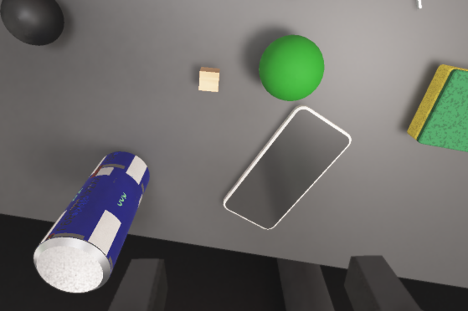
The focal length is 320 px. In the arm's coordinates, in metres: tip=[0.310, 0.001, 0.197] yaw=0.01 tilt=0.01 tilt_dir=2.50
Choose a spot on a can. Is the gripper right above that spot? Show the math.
Can: at (94, 226)
Going straight down, the gripper lands at: (238, 91)
Offset right in the image ≈ -0.106 m
Offset up in the image ≈ -0.065 m
Image right, in the arm's axes = (cos(yaw), sin(yaw)) = (cos(0.01), sin(0.01)) = (1.000, 0.010)
Image up, in the arm's axes = (-sin(yaw), cos(yaw)) = (-0.010, 1.000)
Move = offset right * image right + offset up * image up = -0.106 * (1.000, 0.010) + (-0.065) * (-0.010, 1.000) = (-0.105, -0.066) m
New position = tip + move = (0.310, 0.001) + (-0.105, -0.066) = (0.205, -0.065) m
Length of the move = sqrt((-0.105)^2 + (-0.066)^2) = 0.124 m
Lined up (within 0.02 m)? 0.124 >= 0.02, so no
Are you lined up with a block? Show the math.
Block: at (208, 79)
Going straight down, the gripper lands at: (238, 91)
Offset right in the image ≈ -0.026 m
Offset up in the image ≈ 0.016 m
Image right, in the arm's axes = (cos(yaw), sin(yaw)) = (cos(0.01), sin(0.01)) = (1.000, 0.010)
Image up, in the arm's axes = (-sin(yaw), cos(yaw)) = (-0.010, 1.000)
Move = offset right * image right + offset up * image up = -0.026 * (1.000, 0.010) + 0.016 * (-0.010, 1.000) = (-0.026, 0.016) m
New position = tip + move = (0.310, 0.001) + (-0.026, 0.016) = (0.284, 0.017) m
Length of the move = sqrt((-0.026)^2 + 0.016^2) = 0.031 m
Lined up (within 0.02 m)? 0.031 >= 0.02, so no
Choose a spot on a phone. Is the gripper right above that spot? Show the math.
Phone: at (286, 167)
Going straight down, the gripper lands at: (238, 91)
Offset right in the image ≈ 0.051 m
Offset up in the image ≈ -0.079 m
Image right, in the arm's axes = (cos(yaw), sin(yaw)) = (cos(0.01), sin(0.01)) = (1.000, 0.010)
Image up, in the arm's axes = (-sin(yaw), cos(yaw)) = (-0.010, 1.000)
Move = offset right * image right + offset up * image up = 0.051 * (1.000, 0.010) + (-0.079) * (-0.010, 1.000) = (0.052, -0.078) m
New position = tip + move = (0.310, 0.001) + (0.052, -0.078) = (0.362, -0.077) m
Length of the move = sqrt(0.052^2 + (-0.078)^2) = 0.094 m
Lined up (within 0.02 m)? 0.094 >= 0.02, so no
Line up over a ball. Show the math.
Ball: at (291, 68)
Going straight down, the gripper lands at: (238, 91)
Offset right in the image ≈ 0.038 m
Offset up in the image ≈ 0.034 m
Image right, in the arm's axes = (cos(yaw), sin(yaw)) = (cos(0.01), sin(0.01)) = (1.000, 0.010)
Image up, in the arm's axes = (-sin(yaw), cos(yaw)) = (-0.010, 1.000)
Move = offset right * image right + offset up * image up = 0.038 * (1.000, 0.010) + 0.034 * (-0.010, 1.000) = (0.038, 0.034) m
New position = tip + move = (0.310, 0.001) + (0.038, 0.034) = (0.348, 0.035) m
Length of the move = sqrt(0.038^2 + 0.034^2) = 0.051 m
Lined up before moving (within 0.02 m)? 0.051 >= 0.02, so no
